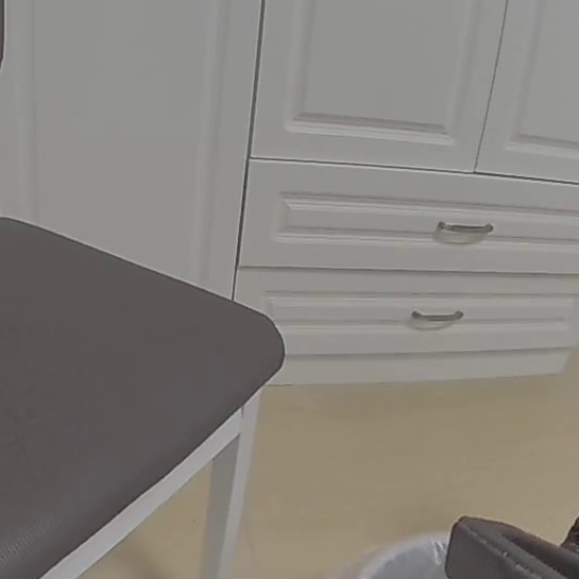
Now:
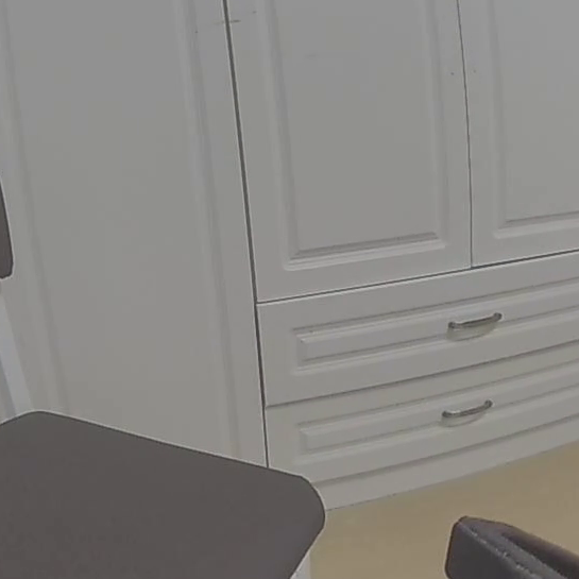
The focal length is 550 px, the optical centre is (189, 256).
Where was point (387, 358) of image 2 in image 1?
[369, 243]
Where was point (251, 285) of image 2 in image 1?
[247, 138]
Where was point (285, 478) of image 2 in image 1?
[247, 313]
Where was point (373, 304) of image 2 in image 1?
[367, 184]
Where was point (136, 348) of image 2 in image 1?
[118, 182]
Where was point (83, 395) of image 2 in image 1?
[56, 222]
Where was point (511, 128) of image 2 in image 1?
[546, 41]
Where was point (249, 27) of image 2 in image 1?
out of view
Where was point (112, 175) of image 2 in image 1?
out of view
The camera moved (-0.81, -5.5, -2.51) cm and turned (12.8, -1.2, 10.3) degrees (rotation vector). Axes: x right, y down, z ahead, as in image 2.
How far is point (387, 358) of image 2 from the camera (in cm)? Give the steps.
Same point in image 1: (369, 243)
Lens distortion: too large to triangulate
Depth ≈ 92.3 cm
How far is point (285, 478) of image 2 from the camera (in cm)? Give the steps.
Same point in image 1: (247, 313)
Lens distortion: too large to triangulate
Depth ≈ 43.5 cm
